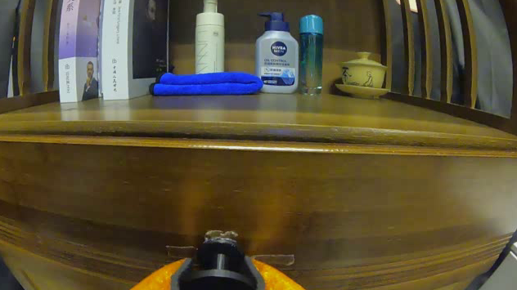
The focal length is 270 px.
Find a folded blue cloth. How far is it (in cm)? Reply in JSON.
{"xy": [207, 84], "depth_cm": 31.4}
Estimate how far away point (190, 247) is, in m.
0.15
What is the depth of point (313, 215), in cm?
13.9
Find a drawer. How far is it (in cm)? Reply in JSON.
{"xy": [242, 203], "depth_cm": 14.0}
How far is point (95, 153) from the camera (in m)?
0.14
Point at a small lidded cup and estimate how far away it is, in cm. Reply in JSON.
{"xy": [364, 73], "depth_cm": 34.5}
